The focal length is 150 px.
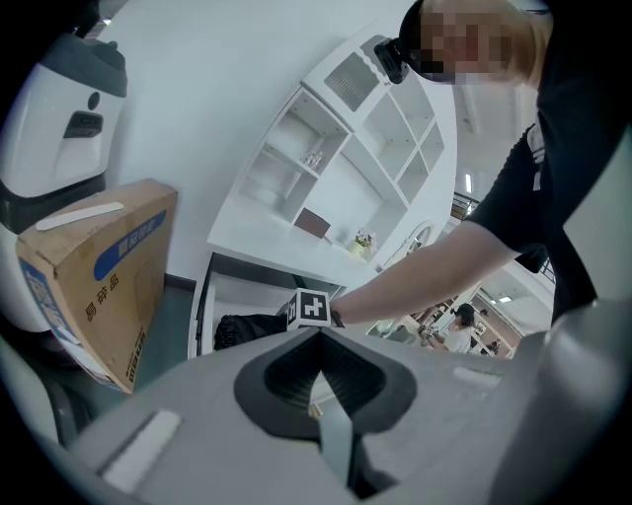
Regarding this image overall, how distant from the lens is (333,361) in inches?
3.51

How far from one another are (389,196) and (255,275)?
3.239 feet

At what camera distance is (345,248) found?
94.8cm

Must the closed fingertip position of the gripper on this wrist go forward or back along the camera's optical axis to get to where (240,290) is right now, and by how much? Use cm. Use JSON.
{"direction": "forward", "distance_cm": 25.3}

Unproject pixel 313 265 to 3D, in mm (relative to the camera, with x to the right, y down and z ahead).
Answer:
(-10, 33, 410)

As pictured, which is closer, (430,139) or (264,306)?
(264,306)

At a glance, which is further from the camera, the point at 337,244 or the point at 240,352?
the point at 337,244

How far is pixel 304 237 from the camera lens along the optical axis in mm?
628

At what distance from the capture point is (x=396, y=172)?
75.0cm

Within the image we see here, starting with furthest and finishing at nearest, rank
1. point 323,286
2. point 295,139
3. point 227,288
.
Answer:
point 295,139
point 323,286
point 227,288

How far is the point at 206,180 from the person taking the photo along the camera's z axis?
550 millimetres

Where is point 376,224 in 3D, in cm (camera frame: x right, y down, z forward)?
(45.8, -22.7, 108.8)

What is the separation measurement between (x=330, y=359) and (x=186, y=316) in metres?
1.03

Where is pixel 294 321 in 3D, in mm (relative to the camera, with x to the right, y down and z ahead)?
(-38, 117, 244)

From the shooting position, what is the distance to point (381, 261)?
5.161ft

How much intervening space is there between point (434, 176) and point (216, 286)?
6.327 feet

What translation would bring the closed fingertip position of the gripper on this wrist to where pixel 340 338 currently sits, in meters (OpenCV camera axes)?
(0.007, 0.002, -0.021)

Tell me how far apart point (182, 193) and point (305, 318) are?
2.521 feet

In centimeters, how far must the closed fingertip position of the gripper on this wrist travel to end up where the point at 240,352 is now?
6.5

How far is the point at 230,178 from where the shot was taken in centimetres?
59.4

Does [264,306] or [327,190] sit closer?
[264,306]

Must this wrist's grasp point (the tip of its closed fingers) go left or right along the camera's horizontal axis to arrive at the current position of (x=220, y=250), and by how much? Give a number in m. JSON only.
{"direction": "left", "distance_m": 0.173}

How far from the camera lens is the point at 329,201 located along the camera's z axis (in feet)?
2.96

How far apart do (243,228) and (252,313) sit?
0.23 meters

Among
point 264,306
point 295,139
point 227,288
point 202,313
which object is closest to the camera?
point 202,313

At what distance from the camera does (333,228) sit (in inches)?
40.30

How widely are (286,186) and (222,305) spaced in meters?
0.66
